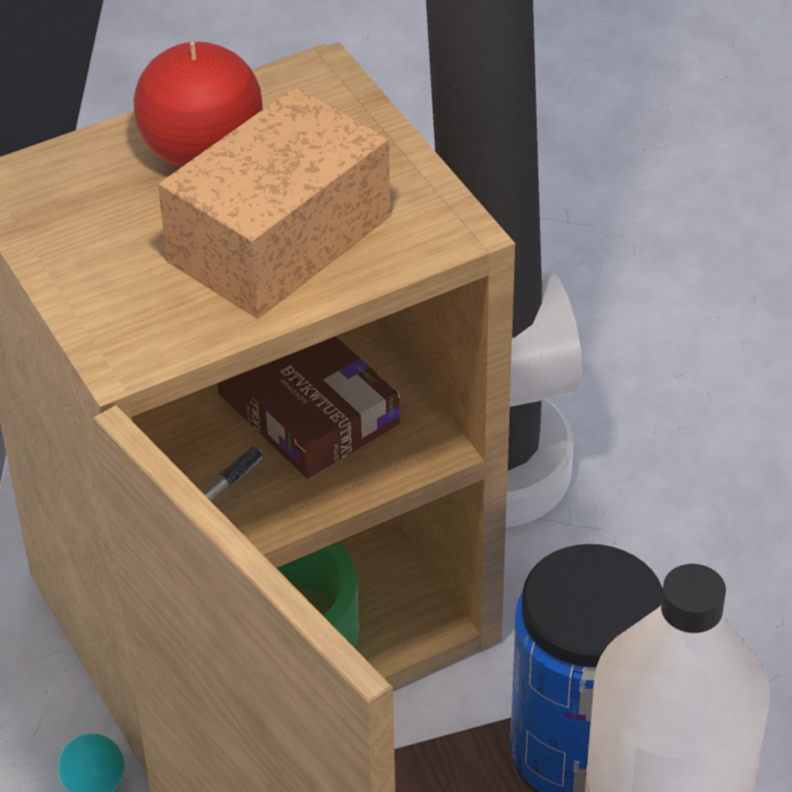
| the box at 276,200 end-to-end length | 0.4 feet |
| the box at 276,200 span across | 0.3 feet |
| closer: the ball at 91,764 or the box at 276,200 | The box |
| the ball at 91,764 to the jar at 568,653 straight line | 1.0 feet |
